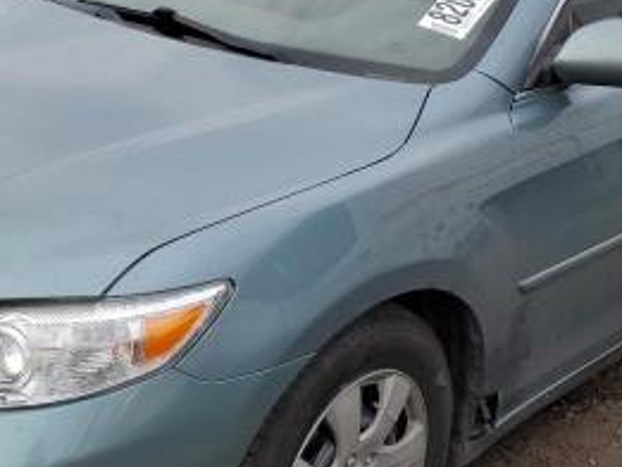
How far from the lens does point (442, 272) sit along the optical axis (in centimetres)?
254

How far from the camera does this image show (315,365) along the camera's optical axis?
228cm

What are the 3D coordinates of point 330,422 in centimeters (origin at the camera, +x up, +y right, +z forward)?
(-36, 3, 240)

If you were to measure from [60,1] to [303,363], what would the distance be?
1.42 meters

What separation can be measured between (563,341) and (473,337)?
46 centimetres

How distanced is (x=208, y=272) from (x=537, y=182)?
1.01 meters

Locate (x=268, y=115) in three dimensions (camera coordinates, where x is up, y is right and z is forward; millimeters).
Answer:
(236, -87, 2525)

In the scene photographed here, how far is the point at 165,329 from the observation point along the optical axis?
2.05 metres

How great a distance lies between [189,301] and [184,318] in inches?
1.1

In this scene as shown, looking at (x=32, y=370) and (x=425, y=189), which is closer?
(x=32, y=370)

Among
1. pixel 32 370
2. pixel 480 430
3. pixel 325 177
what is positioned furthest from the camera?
pixel 480 430

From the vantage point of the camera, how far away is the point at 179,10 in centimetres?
306

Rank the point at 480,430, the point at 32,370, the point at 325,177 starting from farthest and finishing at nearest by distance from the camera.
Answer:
the point at 480,430
the point at 325,177
the point at 32,370

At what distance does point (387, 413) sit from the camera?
2547 millimetres

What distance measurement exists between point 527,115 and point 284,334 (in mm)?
937

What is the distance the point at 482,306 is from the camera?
2.71 meters

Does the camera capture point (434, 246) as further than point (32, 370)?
Yes

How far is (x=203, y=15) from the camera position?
3.03 meters

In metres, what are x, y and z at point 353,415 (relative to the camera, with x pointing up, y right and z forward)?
(-0.35, 0.08, 2.45)

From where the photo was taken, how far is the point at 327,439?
2427 mm

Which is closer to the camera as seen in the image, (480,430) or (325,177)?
(325,177)

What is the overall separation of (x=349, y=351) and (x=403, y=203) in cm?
31

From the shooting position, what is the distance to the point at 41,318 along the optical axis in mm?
1991
